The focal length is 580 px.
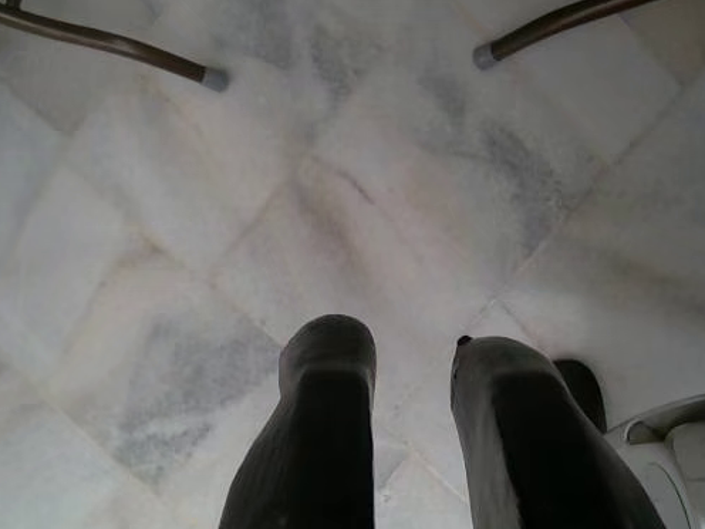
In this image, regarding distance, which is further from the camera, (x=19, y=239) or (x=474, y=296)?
(x=19, y=239)

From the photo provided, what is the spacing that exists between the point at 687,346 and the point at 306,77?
1.780 feet

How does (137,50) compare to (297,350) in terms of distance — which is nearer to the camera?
(297,350)

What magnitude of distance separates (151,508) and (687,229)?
732mm

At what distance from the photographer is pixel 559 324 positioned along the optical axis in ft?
2.134

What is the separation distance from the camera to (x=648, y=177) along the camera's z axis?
0.641m

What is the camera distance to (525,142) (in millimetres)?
671

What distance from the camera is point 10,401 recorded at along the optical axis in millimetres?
807

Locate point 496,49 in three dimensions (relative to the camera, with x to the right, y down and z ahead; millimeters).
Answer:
(162, -242, 662)

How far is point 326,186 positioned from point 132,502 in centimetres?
48.4

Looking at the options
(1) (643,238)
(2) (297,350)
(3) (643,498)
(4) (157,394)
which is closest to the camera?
(3) (643,498)

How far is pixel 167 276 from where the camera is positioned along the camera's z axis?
76.1 centimetres

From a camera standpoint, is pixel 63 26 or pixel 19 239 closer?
pixel 63 26

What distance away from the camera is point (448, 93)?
0.695 metres

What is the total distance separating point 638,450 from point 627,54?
19.01 inches

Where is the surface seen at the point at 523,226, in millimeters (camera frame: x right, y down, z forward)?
(196, -43, 665)

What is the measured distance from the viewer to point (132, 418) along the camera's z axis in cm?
76.2

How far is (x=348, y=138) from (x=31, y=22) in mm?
380

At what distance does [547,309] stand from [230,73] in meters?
0.491

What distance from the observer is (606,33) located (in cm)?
65.7

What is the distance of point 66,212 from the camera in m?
0.806

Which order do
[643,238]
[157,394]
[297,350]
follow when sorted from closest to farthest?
[297,350] < [643,238] < [157,394]

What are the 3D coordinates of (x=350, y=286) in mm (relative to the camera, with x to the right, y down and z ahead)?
(-2, 27, 705)
